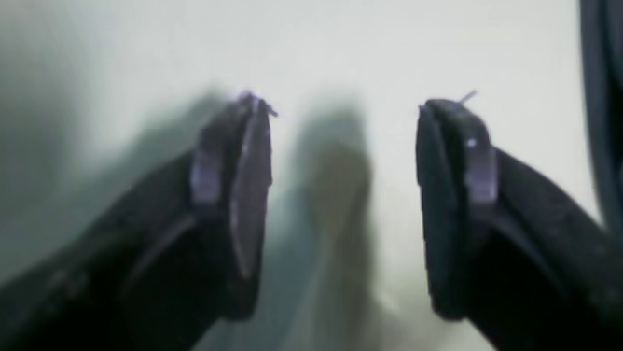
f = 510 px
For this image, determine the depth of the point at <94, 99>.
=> 136 millimeters
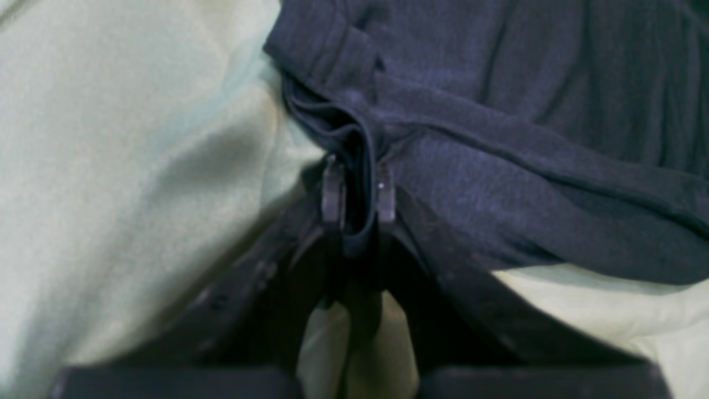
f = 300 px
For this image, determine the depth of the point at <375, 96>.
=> 126 millimeters
